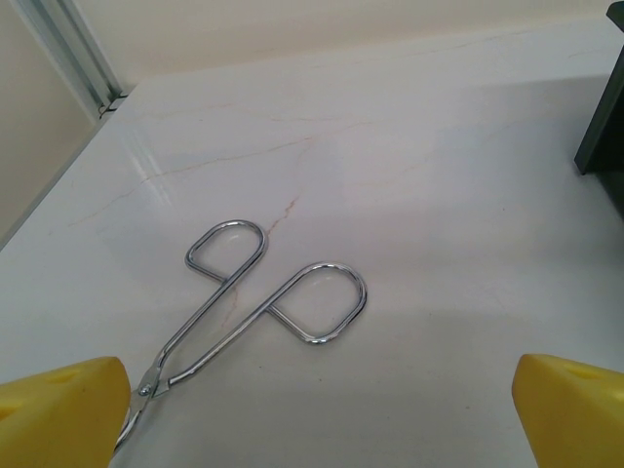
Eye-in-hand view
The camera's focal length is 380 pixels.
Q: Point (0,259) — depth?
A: about 25.8cm
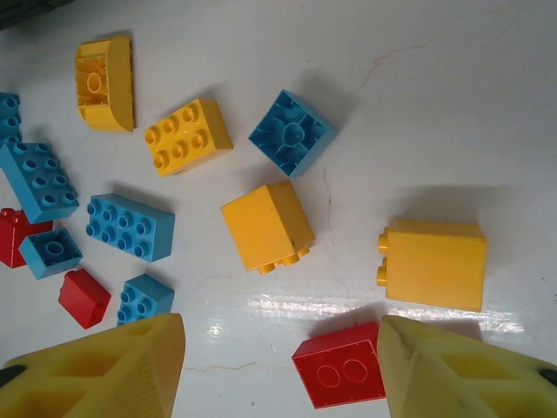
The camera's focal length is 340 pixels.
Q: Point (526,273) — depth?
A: about 15.7cm
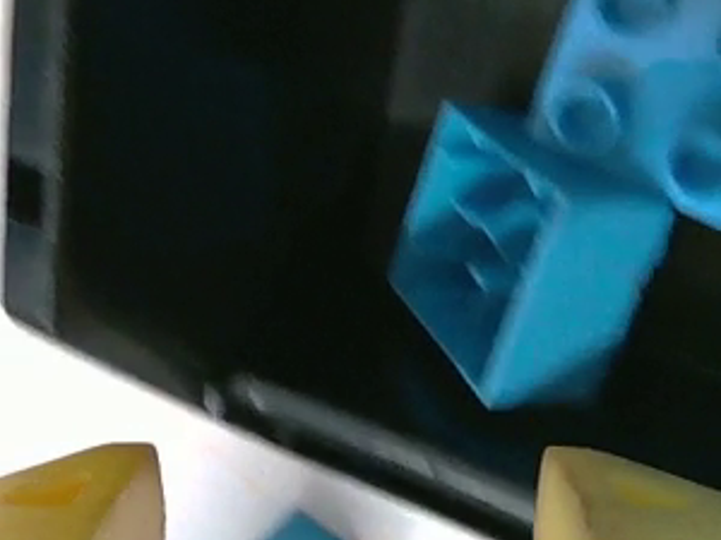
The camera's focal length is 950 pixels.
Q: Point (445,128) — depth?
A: about 14.3cm
